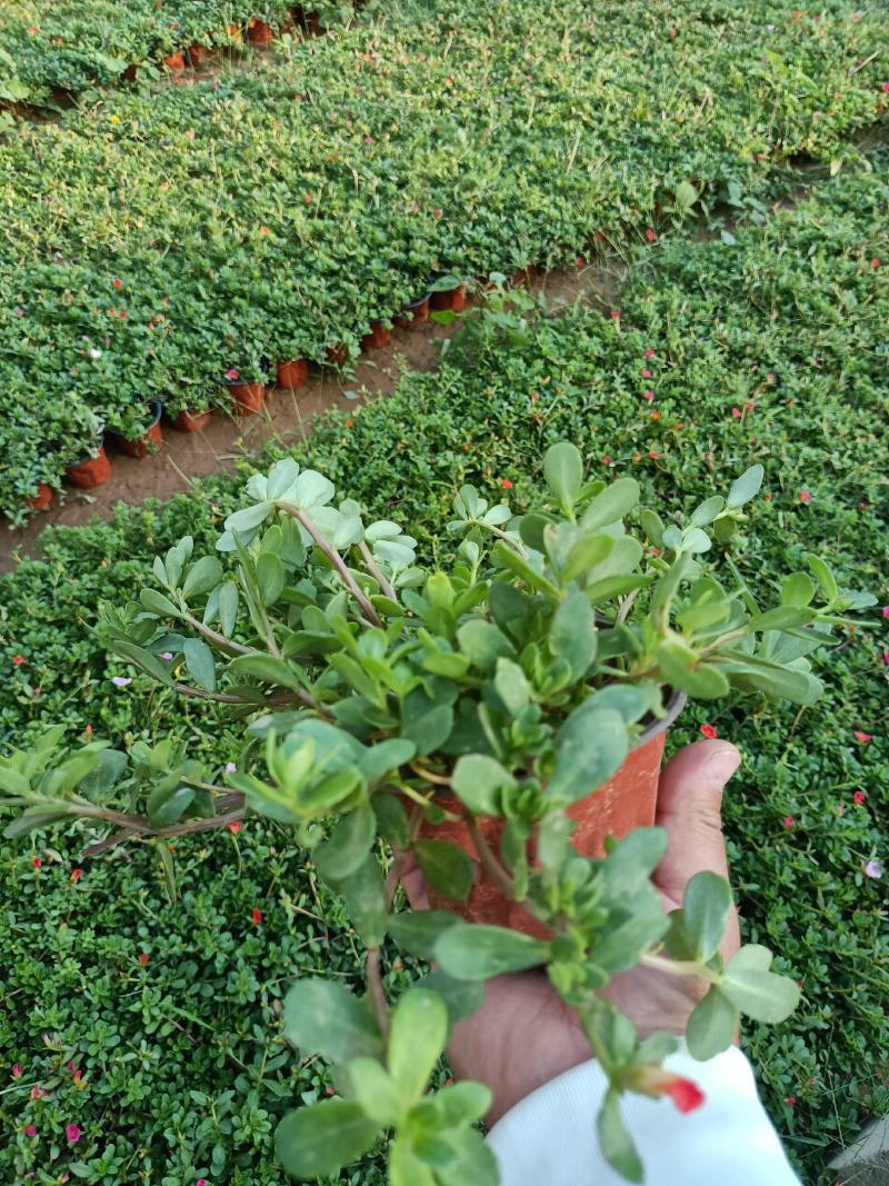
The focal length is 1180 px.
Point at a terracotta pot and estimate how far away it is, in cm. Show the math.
Location: (588, 835)
Edge pixels: (433, 908), (686, 697)
Size in pixels = sqrt((686 - 433)^2 + (908 - 697)^2) = 329 px
Actual size: about 11.2 cm
Distance from the camera = focal length * actual size / size in pixels = 1180 * 11.2 / 329 = 40.2 cm
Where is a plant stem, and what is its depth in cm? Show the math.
Location: (335, 562)
Edge pixels: (289, 502), (380, 625)
Size in pixels = sqrt((380 - 289)^2 + (625 - 502)^2) = 153 px
Actual size: about 5.3 cm
Distance from the camera = focal length * actual size / size in pixels = 1180 * 5.3 / 153 = 40.9 cm
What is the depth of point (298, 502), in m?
0.422
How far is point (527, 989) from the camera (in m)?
0.420
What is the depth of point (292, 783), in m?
0.303
